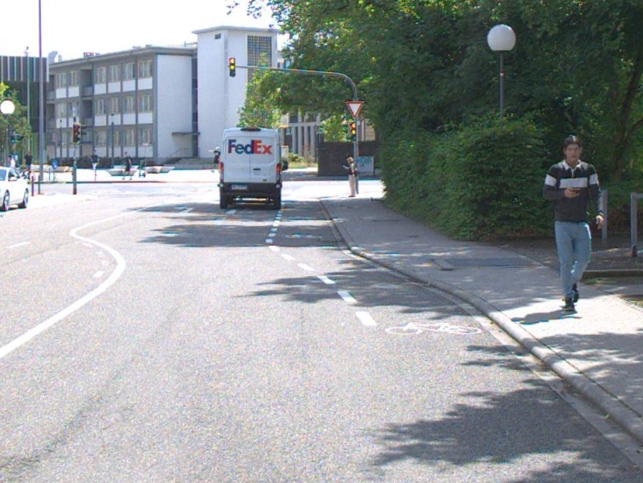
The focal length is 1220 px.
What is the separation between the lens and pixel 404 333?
36.6 ft

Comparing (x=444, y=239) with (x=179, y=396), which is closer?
(x=179, y=396)

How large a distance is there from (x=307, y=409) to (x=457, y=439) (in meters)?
1.17

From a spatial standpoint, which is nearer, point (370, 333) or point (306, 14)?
point (370, 333)

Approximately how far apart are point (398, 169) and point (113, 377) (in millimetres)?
26774

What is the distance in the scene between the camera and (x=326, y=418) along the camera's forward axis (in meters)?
7.47

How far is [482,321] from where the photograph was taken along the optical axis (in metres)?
12.0

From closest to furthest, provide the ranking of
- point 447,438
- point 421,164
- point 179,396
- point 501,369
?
point 447,438, point 179,396, point 501,369, point 421,164

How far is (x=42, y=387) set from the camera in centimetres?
848

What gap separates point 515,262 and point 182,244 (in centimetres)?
759

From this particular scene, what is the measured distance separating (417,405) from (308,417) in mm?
785

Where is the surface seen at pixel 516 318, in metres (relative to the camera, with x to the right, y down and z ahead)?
(1.88, 0.70, 11.90)

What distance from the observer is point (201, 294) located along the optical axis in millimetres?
14298

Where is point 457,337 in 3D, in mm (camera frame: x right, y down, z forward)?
(1191, 804, 10810)

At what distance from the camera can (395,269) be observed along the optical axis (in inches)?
699

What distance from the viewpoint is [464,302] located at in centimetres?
1372

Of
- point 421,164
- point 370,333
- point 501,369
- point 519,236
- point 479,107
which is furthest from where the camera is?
point 421,164

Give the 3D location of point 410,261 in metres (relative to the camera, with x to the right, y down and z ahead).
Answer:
(1.35, 0.29, 18.38)

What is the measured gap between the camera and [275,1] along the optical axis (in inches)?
1642

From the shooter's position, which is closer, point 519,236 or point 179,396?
point 179,396

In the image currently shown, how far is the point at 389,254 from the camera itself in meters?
19.8

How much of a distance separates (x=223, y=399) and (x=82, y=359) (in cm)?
190

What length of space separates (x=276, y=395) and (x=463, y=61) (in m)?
20.2
